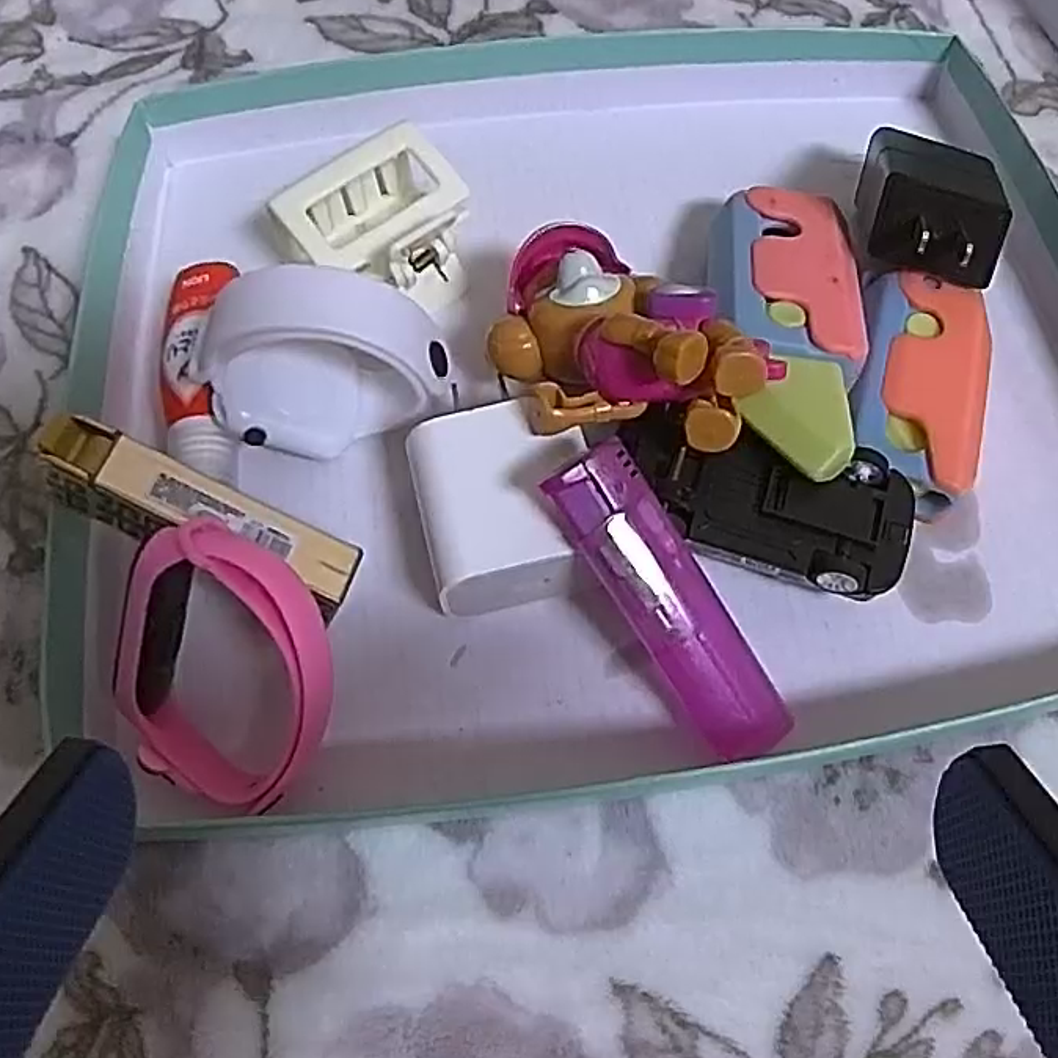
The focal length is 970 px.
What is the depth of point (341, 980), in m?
0.194
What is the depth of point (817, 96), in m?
0.323
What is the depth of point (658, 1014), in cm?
18.9
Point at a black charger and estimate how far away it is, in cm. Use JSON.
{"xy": [934, 207], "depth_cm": 24.2}
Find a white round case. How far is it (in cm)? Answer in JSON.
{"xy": [306, 364], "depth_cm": 23.6}
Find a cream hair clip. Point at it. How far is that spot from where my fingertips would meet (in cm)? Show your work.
Where the fingertips would meet: pixel (533, 729), depth ≈ 12.9 cm
Cream hair clip: pixel (369, 200), depth ≈ 26.6 cm
Forward = object depth - fingertip depth = 26.6 - 12.9 = 13.7 cm
Right of the fingertips ≈ -4.5 cm
Down from the fingertips ≈ -11.2 cm
Total distance = √(forward² + right² + down²) = √(13.7² + (-4.5)² + (-11.2)²) = 18.3 cm
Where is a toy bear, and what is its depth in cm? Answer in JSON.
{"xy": [620, 341], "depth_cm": 21.4}
